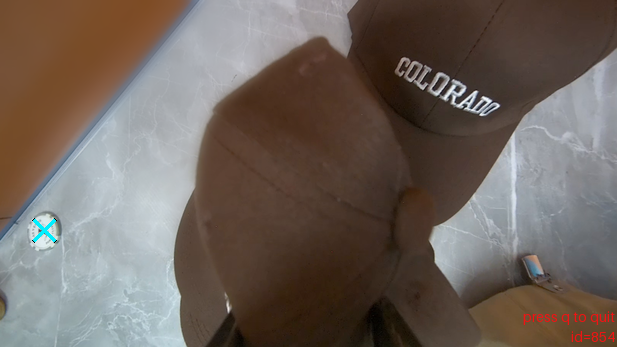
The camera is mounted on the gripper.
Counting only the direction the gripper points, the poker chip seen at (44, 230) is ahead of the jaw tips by six inches.
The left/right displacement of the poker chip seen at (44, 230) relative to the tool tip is twelve inches left.
